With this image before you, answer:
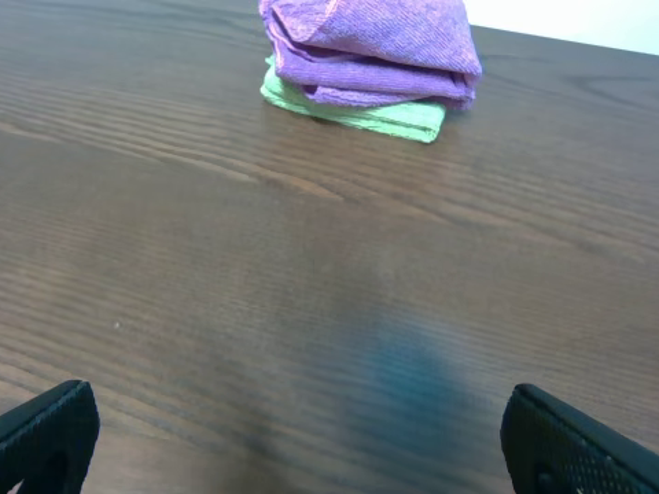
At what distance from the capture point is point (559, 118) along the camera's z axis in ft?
1.381

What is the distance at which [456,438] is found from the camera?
21.7 centimetres

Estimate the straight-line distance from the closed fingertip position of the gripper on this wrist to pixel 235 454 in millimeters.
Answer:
124

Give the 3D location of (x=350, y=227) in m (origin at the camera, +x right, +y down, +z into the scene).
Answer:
(0.013, -0.013, 0.299)

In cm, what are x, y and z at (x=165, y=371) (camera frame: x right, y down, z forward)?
(-8.3, 6.3, 21.9)

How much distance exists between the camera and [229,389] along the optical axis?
0.217m

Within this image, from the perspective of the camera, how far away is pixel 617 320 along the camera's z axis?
0.276m

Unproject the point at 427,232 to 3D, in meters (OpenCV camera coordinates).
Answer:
(0.065, -0.010, 0.305)

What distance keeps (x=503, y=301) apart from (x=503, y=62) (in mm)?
321

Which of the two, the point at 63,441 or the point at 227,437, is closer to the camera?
the point at 63,441

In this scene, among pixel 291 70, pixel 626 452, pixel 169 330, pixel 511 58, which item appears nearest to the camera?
pixel 626 452

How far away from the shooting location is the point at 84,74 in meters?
0.384

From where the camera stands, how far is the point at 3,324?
22.2cm

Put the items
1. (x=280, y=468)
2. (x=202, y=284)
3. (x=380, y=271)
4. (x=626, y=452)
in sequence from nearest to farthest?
(x=626, y=452), (x=280, y=468), (x=202, y=284), (x=380, y=271)

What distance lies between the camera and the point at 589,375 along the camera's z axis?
24.9 cm

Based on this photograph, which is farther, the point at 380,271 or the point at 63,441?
the point at 380,271

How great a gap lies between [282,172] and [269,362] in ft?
0.497

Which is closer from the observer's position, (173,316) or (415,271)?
(173,316)

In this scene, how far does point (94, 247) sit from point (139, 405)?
0.108 m

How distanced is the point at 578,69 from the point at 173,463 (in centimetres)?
53.3

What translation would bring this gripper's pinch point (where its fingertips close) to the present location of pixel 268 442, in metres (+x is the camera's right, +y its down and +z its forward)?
(-0.020, 0.056, 0.109)

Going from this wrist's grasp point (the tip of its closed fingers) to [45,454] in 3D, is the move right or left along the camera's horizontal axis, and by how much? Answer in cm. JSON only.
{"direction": "left", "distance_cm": 4.2}

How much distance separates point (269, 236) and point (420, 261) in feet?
0.318

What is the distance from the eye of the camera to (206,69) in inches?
16.20

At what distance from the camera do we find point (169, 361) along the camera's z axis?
222 millimetres

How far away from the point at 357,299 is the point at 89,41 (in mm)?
382

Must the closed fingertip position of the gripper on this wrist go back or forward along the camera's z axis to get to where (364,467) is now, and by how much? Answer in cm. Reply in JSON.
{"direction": "forward", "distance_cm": 10.8}
